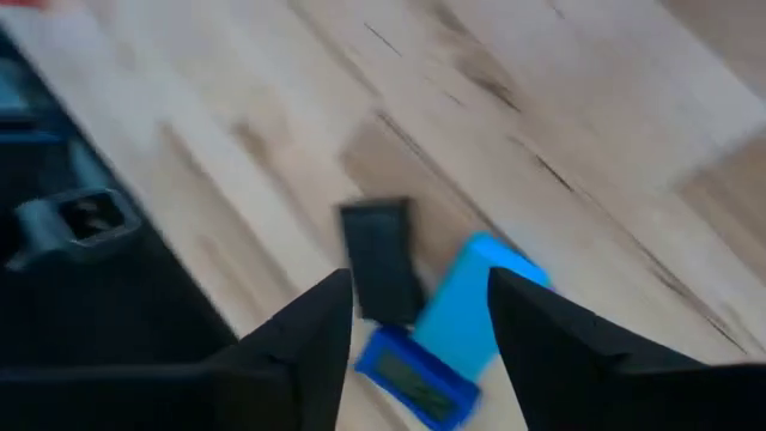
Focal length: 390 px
The up/down offset of the light blue block located at <453, 333> from the tool axis, in the tool frame, is 5.5 centimeters down.
The forward distance from the fingertips along the gripper's axis to the light blue block located at <453, 333> is 4.8 centimeters.
Lining my fingers up with the light blue block located at <453, 333> takes a sideways move of 1.7 centimeters to the right.
